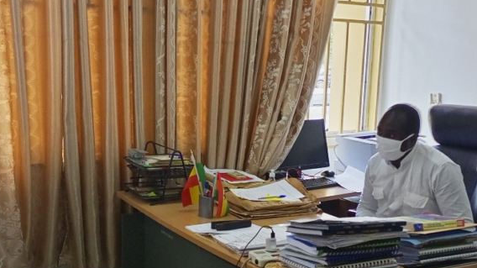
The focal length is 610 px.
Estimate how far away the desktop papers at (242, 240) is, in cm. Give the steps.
Edges: (186, 227), (286, 229)
Real span ≈ 37.3 cm
Apparent span = √((286 − 186)² + (229 − 227)²) = 100 px
Distance from the camera = focal length × real span ÷ apparent span = 610 × 37.3 ÷ 100 = 227.5 cm
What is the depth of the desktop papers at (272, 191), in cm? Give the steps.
Edges: (230, 190), (298, 190)
Real span ≈ 31.0 cm
Apparent span = 298 − 230 = 68 px
Distance from the camera = focal length × real span ÷ apparent span = 610 × 31.0 ÷ 68 = 278.1 cm
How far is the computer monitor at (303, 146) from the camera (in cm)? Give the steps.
Edges: (279, 166), (329, 166)
Real span ≈ 29.3 cm
Apparent span = 329 − 279 = 50 px
Distance from the camera = focal length × real span ÷ apparent span = 610 × 29.3 ÷ 50 = 357.5 cm
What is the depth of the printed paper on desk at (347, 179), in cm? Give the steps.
Edges: (335, 176), (362, 189)
Real span ≈ 17.0 cm
Apparent span = √((362 − 335)² + (189 − 176)²) = 30 px
Distance from the camera = focal length × real span ÷ apparent span = 610 × 17.0 ÷ 30 = 345.7 cm
